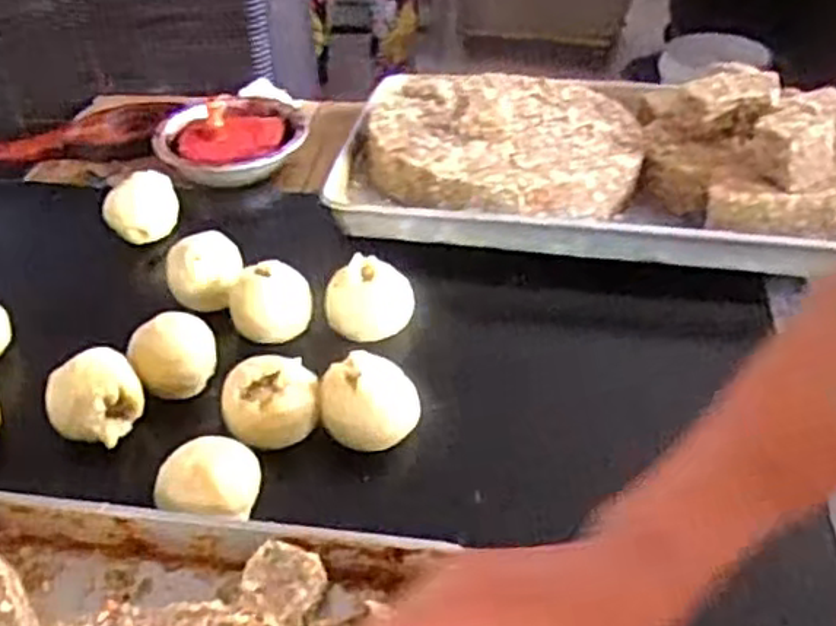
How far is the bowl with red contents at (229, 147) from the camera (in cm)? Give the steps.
Edges: (153, 138), (305, 138)
Actual span ~ 18.8 cm
Span in the image = 305 - 153 = 152 px
Focal length ~ 890 px
Depth = focal length * actual span / span in the image = 890 * 18.8 / 152 = 110.1 cm
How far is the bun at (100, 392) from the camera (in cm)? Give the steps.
Edges: (105, 346), (105, 448)
Actual span ~ 8.5 cm
Span in the image = 448 - 346 = 102 px
Depth = focal length * actual span / span in the image = 890 * 8.5 / 102 = 74.2 cm
